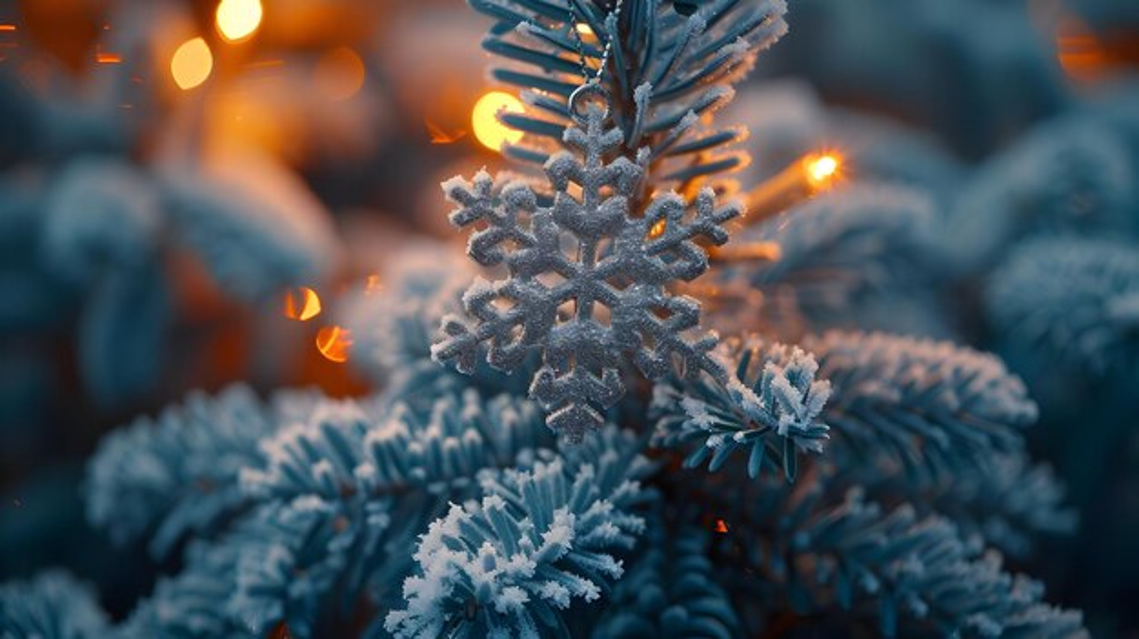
**Question:** How far is the pine branch seen at [746, 408] from me, looking through this camera (m)? Roughly is fine. Answer in JSON.
**Answer:** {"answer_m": 0.37}

**Question:** Tell me the distance between the snowflake ornament seen at [584, 275] and the pine branch seen at [746, 408]. Answer in m. Roughly is fine. Answer in JSON.
**Answer:** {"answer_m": 0.06}

**Question:** Report the depth value at the snowflake ornament seen at [584, 275]. Answer in m. Roughly is fine. Answer in JSON.
**Answer:** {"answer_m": 0.39}

**Question:** Give an estimate of the distance between the string light seen at [794, 186] and point [321, 479]. Answer in m. Roughly is fine. Answer in JSON.
**Answer:** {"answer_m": 0.18}

